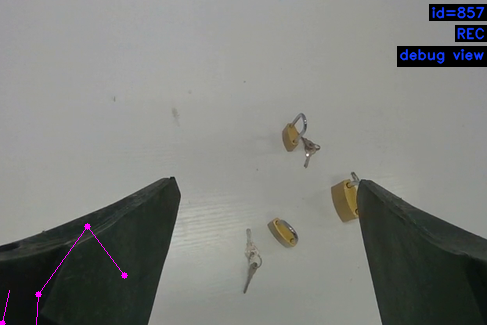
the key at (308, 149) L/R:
right
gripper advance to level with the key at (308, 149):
8 inches
